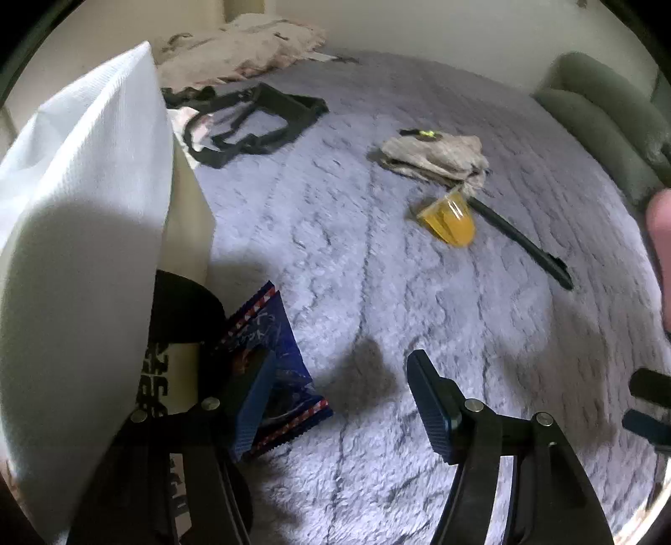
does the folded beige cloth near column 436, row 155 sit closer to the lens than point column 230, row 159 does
Yes.
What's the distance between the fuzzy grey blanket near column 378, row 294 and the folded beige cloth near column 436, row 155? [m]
0.136 metres.
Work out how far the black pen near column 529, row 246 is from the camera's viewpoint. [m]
0.194 metres.
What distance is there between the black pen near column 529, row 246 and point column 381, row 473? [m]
0.227 metres.
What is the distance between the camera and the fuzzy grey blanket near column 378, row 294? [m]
0.178 metres.
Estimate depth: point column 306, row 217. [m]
0.205 metres.
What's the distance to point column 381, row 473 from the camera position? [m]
0.125 metres.
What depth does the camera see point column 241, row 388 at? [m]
0.080 metres.
